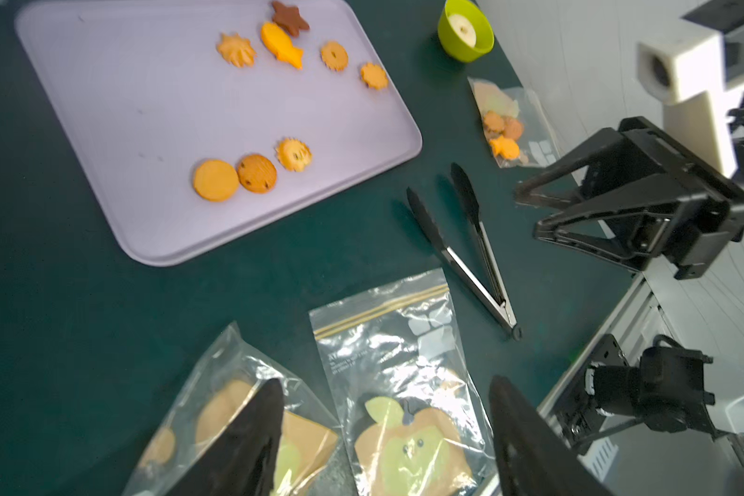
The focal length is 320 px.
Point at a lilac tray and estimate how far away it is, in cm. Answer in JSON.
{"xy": [156, 107], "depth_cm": 32.7}
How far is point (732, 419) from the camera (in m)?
0.36
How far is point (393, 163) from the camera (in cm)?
44.9
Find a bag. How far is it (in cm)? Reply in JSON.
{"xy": [411, 414], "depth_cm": 35.2}
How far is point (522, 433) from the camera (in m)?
0.07
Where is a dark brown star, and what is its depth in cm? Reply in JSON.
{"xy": [285, 17], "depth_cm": 42.1}
